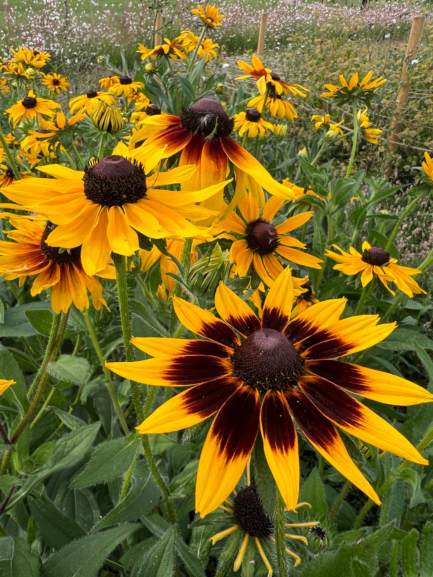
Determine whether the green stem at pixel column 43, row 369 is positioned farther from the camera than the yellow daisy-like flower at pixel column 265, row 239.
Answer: no
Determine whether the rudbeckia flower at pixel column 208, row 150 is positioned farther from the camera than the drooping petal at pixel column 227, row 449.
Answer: yes
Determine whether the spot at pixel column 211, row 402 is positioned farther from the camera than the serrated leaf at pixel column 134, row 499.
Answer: no
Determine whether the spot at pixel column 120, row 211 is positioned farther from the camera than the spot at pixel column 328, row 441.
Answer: yes
